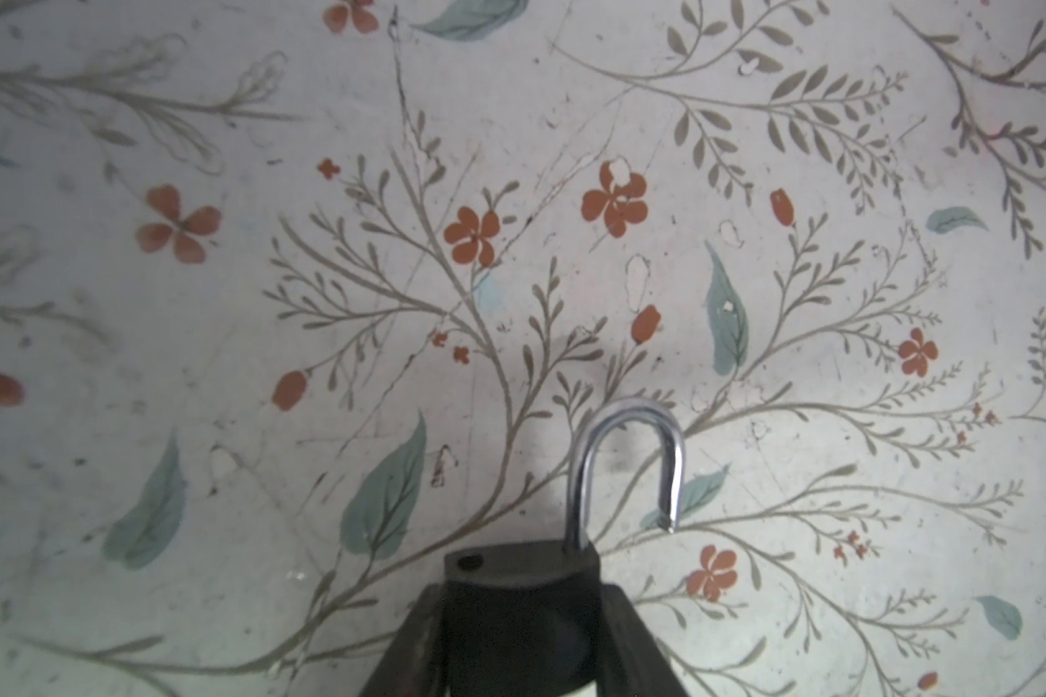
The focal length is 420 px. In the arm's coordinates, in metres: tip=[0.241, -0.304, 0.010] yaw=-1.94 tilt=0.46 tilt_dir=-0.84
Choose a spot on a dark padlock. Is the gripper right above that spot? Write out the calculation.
Dark padlock: pixel (522, 594)
Where the gripper would land: (518, 609)
Gap right in the picture ≈ -0.003 m
Gap up in the picture ≈ 0.013 m
Picture right, in the arm's axes = (cos(yaw), sin(yaw)) = (cos(-1.94), sin(-1.94)) = (-0.361, -0.933)
Picture up, in the arm's axes = (-sin(yaw), cos(yaw)) = (0.933, -0.361)
Move = gap right · picture right + gap up · picture up = -0.003 · (-0.361, -0.933) + 0.013 · (0.933, -0.361) = (0.013, -0.002) m
New position = tip + move = (0.241, -0.304) + (0.013, -0.002) = (0.254, -0.306) m
Length of the move = √(0.013² + (-0.002)²) = 0.013 m
Lined up (within 0.02 m)? 0.013 < 0.02, so yes
